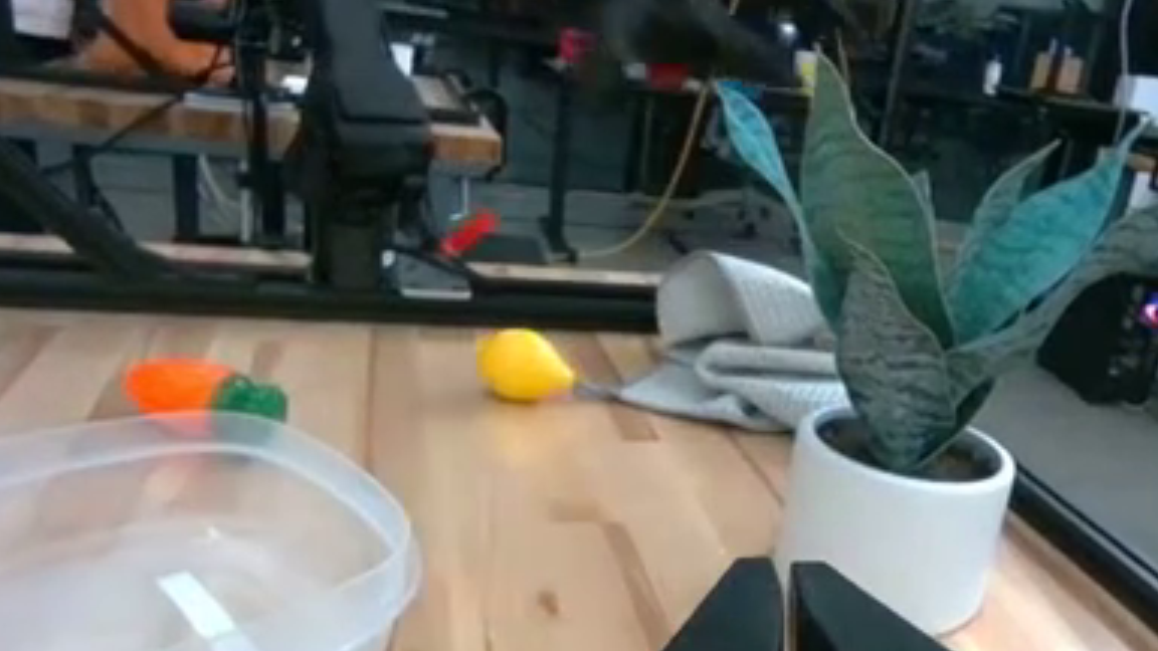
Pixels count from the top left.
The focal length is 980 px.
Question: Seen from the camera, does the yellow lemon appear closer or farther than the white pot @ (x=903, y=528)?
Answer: farther

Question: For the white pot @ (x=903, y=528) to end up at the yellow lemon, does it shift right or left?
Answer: left

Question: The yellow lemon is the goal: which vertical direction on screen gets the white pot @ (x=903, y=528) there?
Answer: up

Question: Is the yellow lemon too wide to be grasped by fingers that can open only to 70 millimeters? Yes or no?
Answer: no

